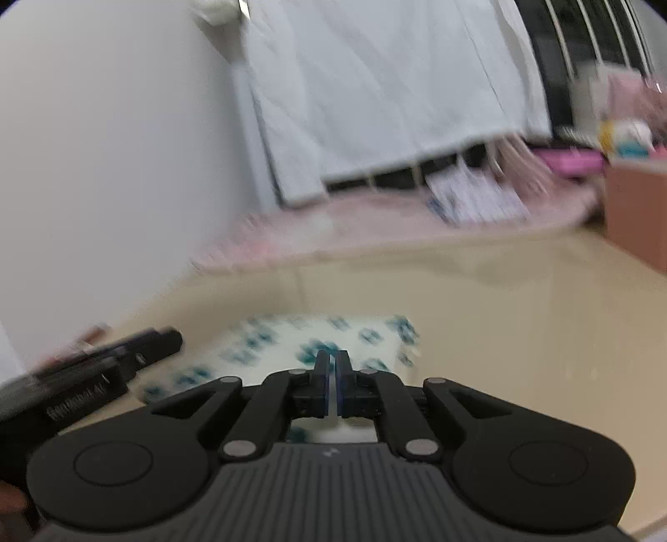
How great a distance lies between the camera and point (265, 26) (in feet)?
2.06

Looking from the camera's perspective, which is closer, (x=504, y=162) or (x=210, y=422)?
(x=210, y=422)

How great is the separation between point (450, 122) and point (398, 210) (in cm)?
25.5

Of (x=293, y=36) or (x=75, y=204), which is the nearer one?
(x=75, y=204)

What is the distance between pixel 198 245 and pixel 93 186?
326 mm

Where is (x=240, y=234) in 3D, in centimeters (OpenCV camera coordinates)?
(-25.4, -14.2, 80.6)

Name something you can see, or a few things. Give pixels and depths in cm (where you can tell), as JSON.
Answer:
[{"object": "beige floor", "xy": [521, 317], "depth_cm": 26.4}, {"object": "folded floral cloth", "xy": [321, 346]}]

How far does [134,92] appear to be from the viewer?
491mm

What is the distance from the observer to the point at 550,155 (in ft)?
1.70

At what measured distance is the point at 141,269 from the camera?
1.824 ft

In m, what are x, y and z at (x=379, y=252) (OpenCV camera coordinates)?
(0.078, -0.060, 0.533)

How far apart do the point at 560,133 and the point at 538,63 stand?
213 mm

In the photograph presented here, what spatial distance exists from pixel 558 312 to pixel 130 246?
2.307 feet

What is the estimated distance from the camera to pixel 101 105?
415 mm

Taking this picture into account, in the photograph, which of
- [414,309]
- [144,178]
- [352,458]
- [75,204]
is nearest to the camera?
[352,458]

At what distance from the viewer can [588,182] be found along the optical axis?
451mm

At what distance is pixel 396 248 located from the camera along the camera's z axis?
0.53 metres

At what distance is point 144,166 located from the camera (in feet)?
1.83
